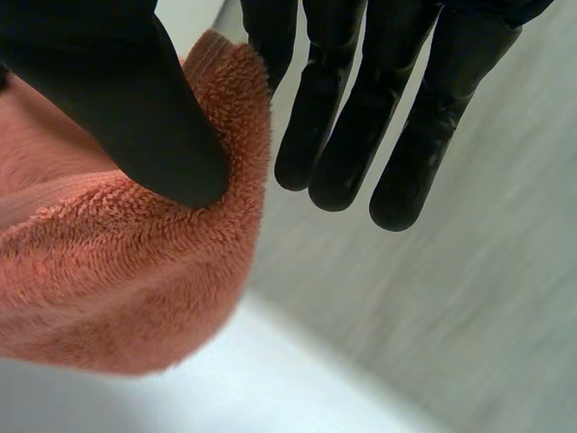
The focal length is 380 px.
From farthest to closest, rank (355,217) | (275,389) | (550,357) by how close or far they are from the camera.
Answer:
1. (355,217)
2. (550,357)
3. (275,389)

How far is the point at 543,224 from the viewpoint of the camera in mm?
536

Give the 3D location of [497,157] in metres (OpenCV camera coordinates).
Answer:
(0.308, -0.088, 0.569)

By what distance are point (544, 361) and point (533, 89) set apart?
15.06 inches

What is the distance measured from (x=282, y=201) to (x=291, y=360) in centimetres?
33.4

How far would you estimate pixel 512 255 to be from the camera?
0.55 m

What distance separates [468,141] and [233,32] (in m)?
0.53

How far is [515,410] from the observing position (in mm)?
533

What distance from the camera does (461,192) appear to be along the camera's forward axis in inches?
23.12

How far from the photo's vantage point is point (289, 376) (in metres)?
0.43

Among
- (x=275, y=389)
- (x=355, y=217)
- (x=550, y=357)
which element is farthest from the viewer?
(x=355, y=217)

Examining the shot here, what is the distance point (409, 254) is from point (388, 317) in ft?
0.35

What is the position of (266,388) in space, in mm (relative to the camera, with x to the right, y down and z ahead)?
(-23, 177, 389)

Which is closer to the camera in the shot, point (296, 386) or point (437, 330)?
point (296, 386)

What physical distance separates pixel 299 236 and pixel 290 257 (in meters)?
0.04

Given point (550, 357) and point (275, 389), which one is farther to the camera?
point (550, 357)

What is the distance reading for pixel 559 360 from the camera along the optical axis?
516 mm

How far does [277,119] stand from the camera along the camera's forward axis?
0.75 metres

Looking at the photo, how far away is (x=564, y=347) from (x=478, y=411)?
5.79 inches

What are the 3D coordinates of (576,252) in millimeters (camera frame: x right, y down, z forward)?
(386, 49, 517)

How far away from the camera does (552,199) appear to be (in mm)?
534

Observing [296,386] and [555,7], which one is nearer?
[296,386]

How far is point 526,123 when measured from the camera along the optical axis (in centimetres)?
55.5
